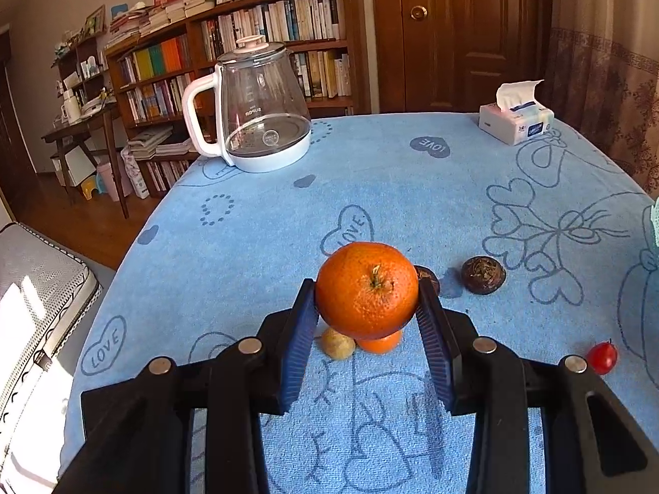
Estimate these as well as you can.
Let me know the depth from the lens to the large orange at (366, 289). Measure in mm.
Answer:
100 millimetres
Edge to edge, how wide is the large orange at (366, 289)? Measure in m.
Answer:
0.037 metres
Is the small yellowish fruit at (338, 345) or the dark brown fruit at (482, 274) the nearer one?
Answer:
the small yellowish fruit
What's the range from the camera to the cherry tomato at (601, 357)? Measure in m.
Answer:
0.174 metres
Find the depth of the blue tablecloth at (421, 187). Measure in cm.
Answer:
40.3 centimetres
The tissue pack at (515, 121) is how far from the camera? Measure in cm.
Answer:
46.6 centimetres
